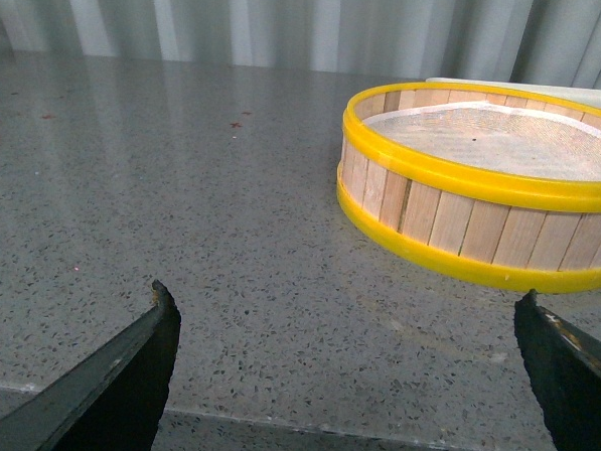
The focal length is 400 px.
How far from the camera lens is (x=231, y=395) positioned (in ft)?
0.535

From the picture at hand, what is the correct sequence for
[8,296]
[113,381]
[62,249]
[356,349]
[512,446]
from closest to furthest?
1. [113,381]
2. [512,446]
3. [356,349]
4. [8,296]
5. [62,249]

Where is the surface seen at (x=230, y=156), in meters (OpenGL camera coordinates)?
(-0.066, 0.064, -0.376)

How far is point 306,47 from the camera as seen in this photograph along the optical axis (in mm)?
736

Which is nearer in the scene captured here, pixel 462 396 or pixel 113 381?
pixel 113 381

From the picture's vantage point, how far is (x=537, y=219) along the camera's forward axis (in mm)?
201

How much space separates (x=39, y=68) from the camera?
0.683 m

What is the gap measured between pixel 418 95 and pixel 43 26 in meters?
0.770

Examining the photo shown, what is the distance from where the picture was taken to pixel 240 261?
23.9cm

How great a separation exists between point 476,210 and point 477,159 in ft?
0.409

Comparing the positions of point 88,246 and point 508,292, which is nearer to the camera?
point 508,292

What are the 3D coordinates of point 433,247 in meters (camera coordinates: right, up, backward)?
(0.077, -0.013, -0.230)

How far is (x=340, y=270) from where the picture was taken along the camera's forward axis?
9.22 inches

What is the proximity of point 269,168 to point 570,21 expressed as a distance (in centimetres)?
62.0

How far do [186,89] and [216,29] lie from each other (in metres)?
0.210

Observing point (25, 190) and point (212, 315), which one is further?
point (25, 190)

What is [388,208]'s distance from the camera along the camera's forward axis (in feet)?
0.797

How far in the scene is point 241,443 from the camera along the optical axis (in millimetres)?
157

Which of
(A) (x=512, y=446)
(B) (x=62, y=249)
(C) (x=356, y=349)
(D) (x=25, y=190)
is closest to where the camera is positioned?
(A) (x=512, y=446)

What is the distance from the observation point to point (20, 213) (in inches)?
10.91

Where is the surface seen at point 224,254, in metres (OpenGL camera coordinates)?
(-0.046, -0.017, -0.244)

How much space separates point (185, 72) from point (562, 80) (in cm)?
66.1

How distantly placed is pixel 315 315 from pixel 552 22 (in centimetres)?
73.2
